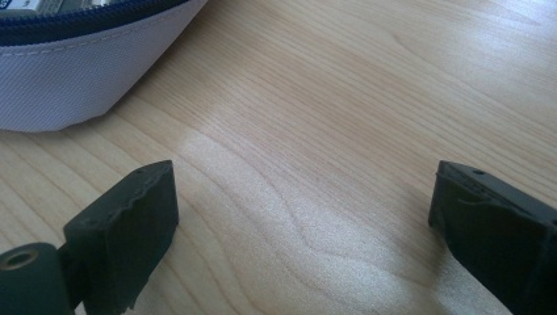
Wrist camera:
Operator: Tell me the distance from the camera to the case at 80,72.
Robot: About 101 millimetres.
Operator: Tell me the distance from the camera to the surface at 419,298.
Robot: About 87 millimetres.
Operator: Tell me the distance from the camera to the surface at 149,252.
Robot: About 72 millimetres.
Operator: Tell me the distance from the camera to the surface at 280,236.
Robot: About 97 millimetres.
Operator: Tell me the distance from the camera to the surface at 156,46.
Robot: About 117 millimetres.
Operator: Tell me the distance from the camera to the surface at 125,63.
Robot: About 110 millimetres.
